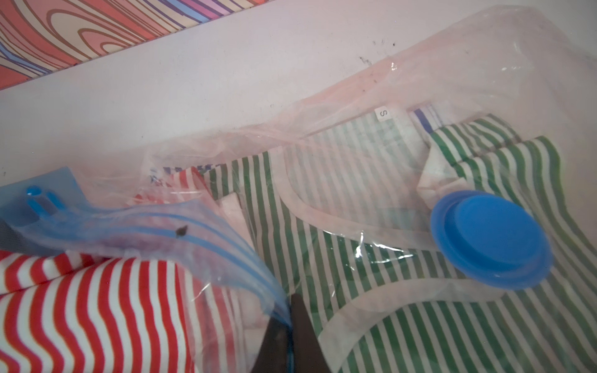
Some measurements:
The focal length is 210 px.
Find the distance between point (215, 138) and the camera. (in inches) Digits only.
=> 9.4
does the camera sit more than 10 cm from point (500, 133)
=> Yes
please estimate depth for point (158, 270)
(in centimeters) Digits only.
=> 14.3
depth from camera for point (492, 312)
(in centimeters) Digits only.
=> 14.3
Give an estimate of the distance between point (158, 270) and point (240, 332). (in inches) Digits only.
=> 2.7
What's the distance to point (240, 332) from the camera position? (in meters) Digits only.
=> 0.144
